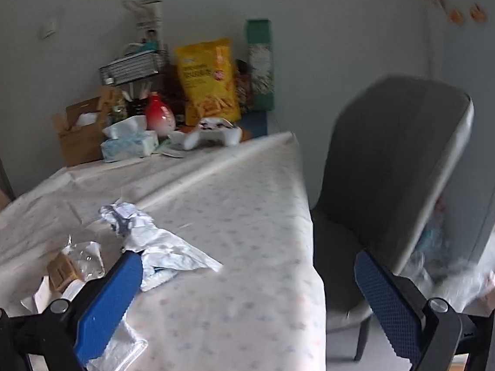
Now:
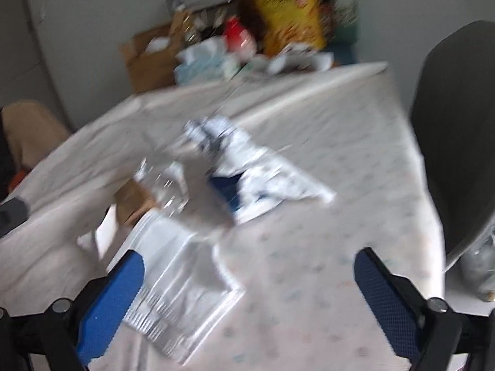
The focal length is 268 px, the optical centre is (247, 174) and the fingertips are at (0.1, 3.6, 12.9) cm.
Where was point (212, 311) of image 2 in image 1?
[124, 358]
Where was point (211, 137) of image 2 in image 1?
[120, 220]
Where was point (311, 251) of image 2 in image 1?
[201, 311]
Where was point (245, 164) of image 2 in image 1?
[146, 243]
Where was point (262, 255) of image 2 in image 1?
[162, 315]
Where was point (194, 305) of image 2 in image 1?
[111, 353]
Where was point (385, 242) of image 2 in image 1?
[263, 302]
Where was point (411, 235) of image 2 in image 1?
[287, 295]
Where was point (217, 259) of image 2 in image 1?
[127, 319]
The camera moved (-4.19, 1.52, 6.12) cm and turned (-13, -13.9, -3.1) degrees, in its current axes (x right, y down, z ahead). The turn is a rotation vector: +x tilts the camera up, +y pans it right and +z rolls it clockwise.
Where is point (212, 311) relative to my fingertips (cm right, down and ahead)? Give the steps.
Match in image 1: (124, 358)
Lens distortion: too large to triangulate
Depth by eye ≈ 16.9 cm
Right of the camera ≈ -2.4 cm
Down from the camera ≈ 9.6 cm
Offset = (right, down, depth) − fingertips = (-2.4, 9.6, 16.9) − (0.1, 3.6, 12.9) = (-2.5, 6.0, 4.0) cm
Would closing now pinch that exact spot? no
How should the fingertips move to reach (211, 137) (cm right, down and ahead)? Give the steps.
Match in image 1: (120, 220)
Lens distortion: too large to triangulate
Depth by eye ≈ 26.9 cm
Right of the camera = (x − centre x) × depth / focal length = (211 − 247) × 26.9 / 268 = -3.6 cm
Down from the camera = (y − centre y) × depth / focal length = (137 − 174) × 26.9 / 268 = -3.7 cm
Offset = (right, down, depth) − fingertips = (-3.6, -3.7, 26.9) − (0.1, 3.6, 12.9) = (-3.7, -7.3, 14.0) cm
Would closing now pinch that exact spot? no
